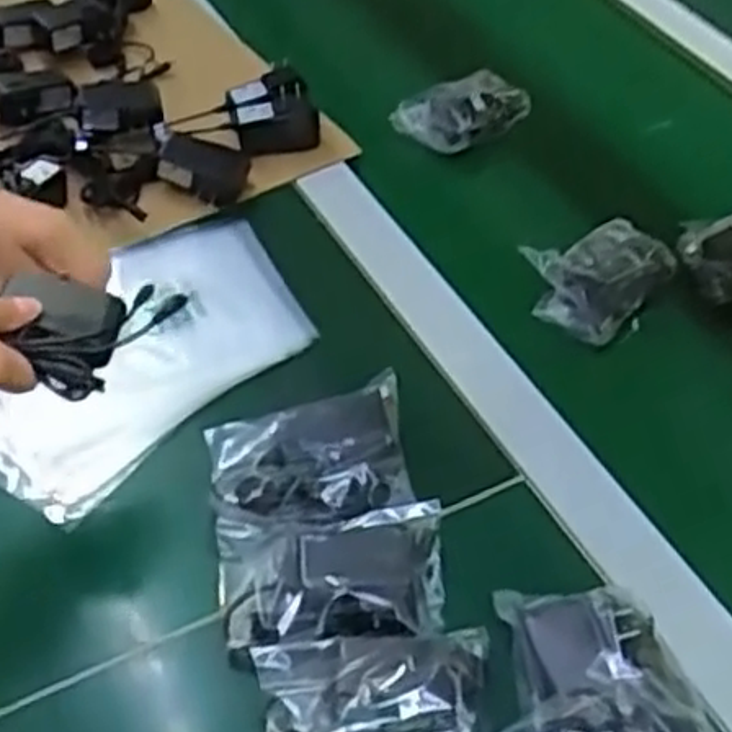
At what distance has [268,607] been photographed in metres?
0.616

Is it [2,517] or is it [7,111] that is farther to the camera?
[7,111]

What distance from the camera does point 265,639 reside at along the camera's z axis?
0.607m

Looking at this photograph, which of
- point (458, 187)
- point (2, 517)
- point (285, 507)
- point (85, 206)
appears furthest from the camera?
point (458, 187)

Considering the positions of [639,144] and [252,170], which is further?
[639,144]

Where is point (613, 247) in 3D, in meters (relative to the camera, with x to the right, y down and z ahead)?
(0.197, -0.094, 0.848)

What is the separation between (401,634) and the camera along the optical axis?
0.608 meters

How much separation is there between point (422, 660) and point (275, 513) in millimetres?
132

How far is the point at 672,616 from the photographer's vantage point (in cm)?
65.8

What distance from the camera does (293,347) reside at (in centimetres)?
77.4

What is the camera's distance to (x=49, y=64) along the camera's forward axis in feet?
3.268

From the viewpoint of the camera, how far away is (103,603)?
0.769m

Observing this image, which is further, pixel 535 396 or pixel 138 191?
pixel 138 191

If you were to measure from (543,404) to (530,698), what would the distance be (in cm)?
24.7

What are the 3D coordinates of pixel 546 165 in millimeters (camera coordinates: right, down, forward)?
(172, -191, 1011)

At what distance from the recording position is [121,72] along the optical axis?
39.33 inches

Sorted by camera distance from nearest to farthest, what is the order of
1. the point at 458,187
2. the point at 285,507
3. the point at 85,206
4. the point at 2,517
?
the point at 285,507 < the point at 2,517 < the point at 85,206 < the point at 458,187

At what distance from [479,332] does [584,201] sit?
0.927 ft

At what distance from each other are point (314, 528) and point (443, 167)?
17.56 inches

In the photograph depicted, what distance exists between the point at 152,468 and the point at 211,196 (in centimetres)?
25.6

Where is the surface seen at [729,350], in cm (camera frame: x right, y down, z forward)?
(39.7, -1.8, 117.8)

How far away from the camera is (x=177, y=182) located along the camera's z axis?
875 mm

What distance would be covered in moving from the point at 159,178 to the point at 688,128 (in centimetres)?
48.5
